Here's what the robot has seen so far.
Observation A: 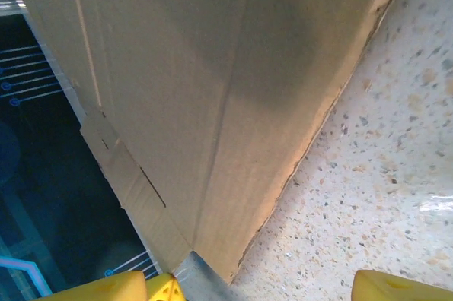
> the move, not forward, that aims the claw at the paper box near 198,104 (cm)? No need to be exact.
Correction is 3 cm to the left and 3 cm up.
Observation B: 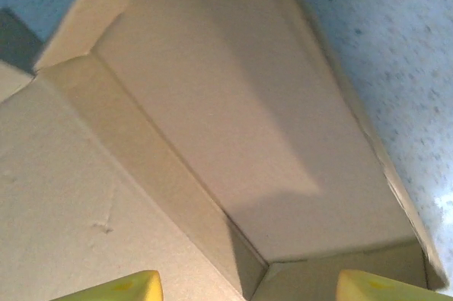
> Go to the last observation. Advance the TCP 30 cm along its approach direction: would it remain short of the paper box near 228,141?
No.
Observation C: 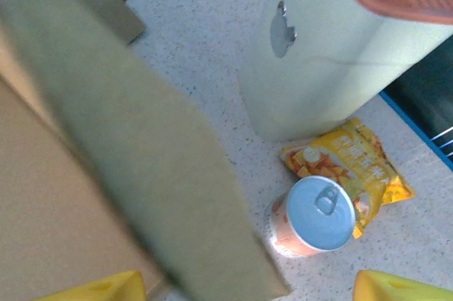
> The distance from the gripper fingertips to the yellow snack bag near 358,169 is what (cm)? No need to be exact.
approx 30 cm
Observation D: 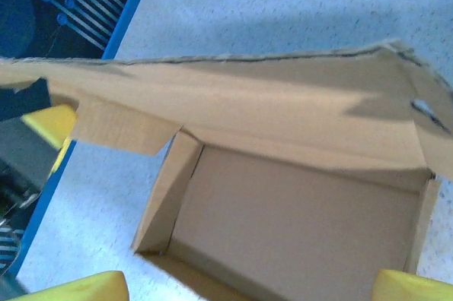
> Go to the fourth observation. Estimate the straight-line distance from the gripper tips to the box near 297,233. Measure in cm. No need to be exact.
I'd put it at 23 cm.
